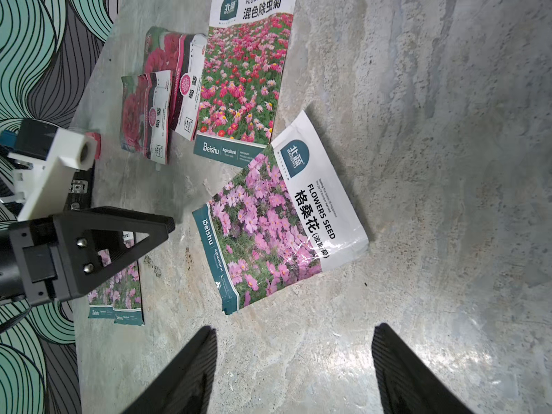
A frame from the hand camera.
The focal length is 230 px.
Question: The spot at x=57, y=372 further away than the spot at x=291, y=315? Answer yes or no.
Answer: yes

Question: depth of the spot at x=69, y=214
Use a full sentence.
Answer: The range from the camera to the spot at x=69, y=214 is 200 millimeters.

Question: Depth to the spot at x=31, y=375, please. Tell me briefly.
Answer: The scene depth at the spot at x=31, y=375 is 599 millimeters.

Question: How far is the spot at x=140, y=281 away from the spot at x=57, y=372? Use a full sentence.
Answer: distance from the spot at x=140, y=281 to the spot at x=57, y=372 is roughly 517 millimeters

Question: What's the depth of the spot at x=528, y=379 in this frame? Use a full sentence.
Answer: The spot at x=528, y=379 appears at a camera distance of 113 millimeters.

Question: Estimate the true distance between the spot at x=291, y=315 and the spot at x=522, y=288. Use a full sentence.
Answer: In the real scene, the spot at x=291, y=315 and the spot at x=522, y=288 are separated by 150 millimeters, point to point.

